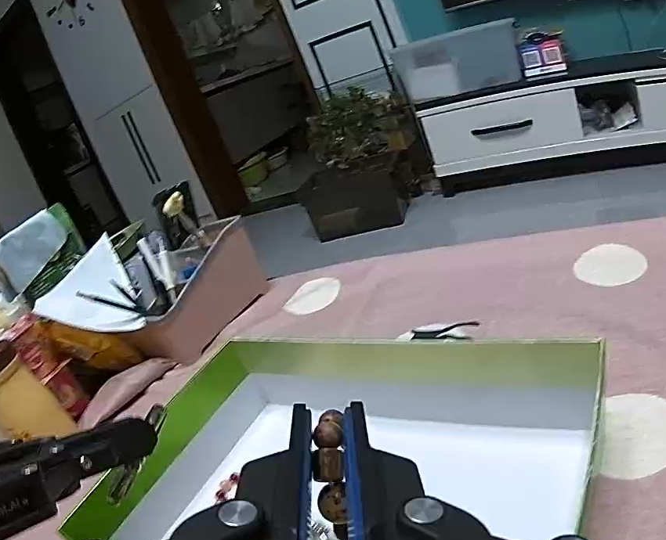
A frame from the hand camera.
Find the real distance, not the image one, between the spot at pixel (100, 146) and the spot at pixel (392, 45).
2.066 m
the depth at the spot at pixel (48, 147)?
3.493 m
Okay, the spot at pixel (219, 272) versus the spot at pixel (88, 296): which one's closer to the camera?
the spot at pixel (88, 296)
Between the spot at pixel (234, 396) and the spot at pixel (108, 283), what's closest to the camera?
the spot at pixel (234, 396)
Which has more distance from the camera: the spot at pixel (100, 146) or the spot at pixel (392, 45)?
the spot at pixel (100, 146)
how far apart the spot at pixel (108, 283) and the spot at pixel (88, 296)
0.086 m
